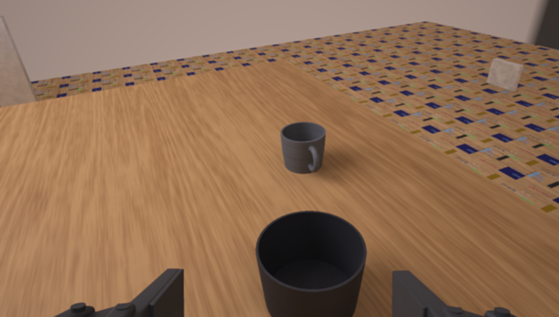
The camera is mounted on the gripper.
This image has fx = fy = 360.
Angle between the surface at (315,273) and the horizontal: 0°
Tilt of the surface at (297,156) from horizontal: 86°
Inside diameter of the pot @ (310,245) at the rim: 0.11 metres
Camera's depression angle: 31°
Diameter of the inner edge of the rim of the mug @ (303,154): 0.07 metres
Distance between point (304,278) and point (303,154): 0.22 metres
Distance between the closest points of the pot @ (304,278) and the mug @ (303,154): 0.16 metres
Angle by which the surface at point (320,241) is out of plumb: 4°
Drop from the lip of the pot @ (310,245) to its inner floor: 0.07 metres
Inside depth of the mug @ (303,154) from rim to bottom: 0.06 metres
